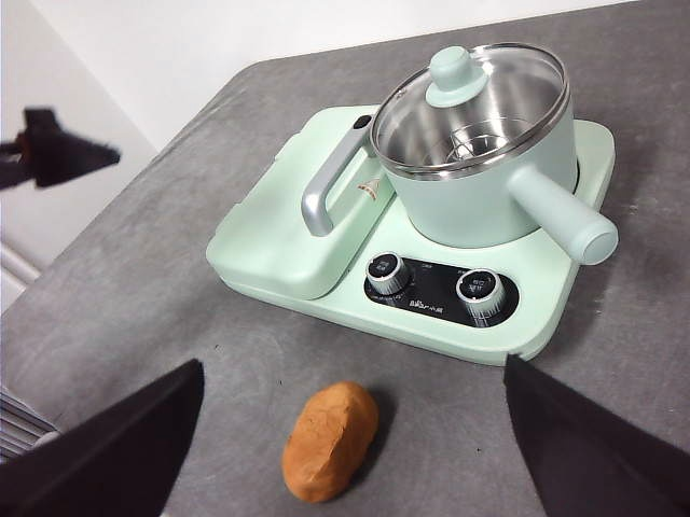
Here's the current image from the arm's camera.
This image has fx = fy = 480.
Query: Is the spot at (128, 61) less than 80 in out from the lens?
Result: yes
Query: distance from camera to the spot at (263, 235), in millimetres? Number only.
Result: 494
